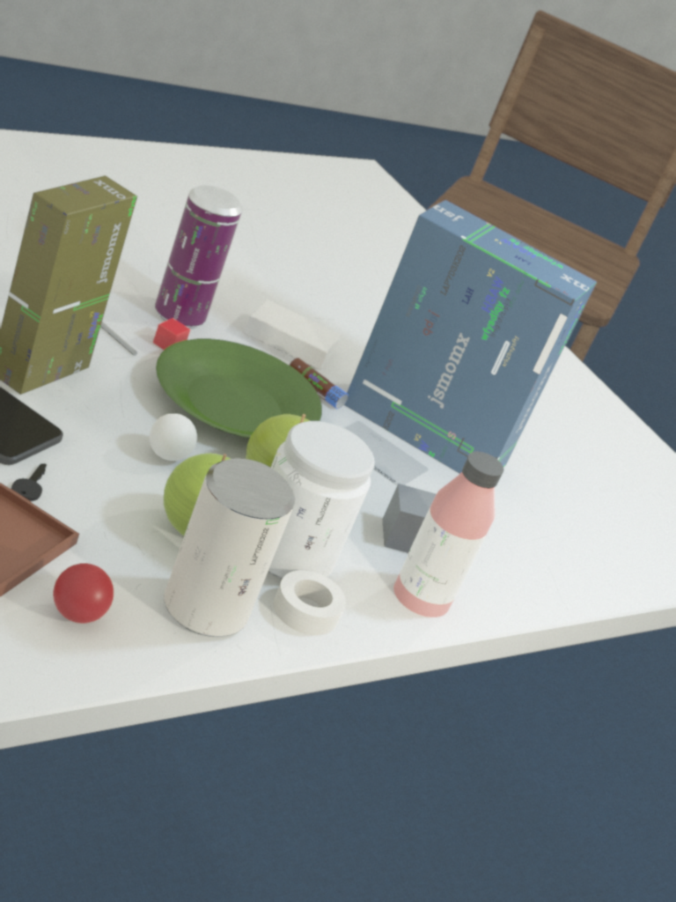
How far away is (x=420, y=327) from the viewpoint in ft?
4.335

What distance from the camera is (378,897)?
2.053 metres

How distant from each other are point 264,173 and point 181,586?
0.867 metres

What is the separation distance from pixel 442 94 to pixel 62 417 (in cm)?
375.4

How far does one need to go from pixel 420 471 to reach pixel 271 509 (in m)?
0.362

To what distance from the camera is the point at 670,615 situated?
4.285ft

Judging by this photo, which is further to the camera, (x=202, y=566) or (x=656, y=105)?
(x=656, y=105)

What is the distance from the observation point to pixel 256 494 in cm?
100.6

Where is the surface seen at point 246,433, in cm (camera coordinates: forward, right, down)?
(126.7, -8.1, -1.5)

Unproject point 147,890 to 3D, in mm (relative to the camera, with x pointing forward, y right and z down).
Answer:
(1929, -256, 592)

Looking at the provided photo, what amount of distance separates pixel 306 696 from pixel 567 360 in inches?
36.27

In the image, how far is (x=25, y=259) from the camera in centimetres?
117.0

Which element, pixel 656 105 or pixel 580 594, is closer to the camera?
pixel 580 594

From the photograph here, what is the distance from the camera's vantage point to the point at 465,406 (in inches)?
52.35

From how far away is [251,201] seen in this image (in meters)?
1.704

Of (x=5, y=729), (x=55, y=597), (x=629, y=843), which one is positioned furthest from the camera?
(x=629, y=843)

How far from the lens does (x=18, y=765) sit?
2028 mm
